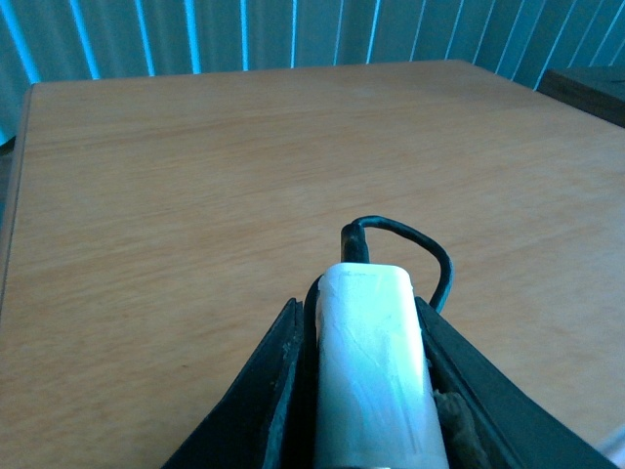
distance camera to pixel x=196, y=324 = 0.155 m.
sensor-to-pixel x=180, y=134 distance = 0.294 m.
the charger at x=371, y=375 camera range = 0.069 m.
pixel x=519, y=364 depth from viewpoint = 0.153 m.
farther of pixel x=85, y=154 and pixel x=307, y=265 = Pixel x=85, y=154.
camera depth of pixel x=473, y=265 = 0.198 m.
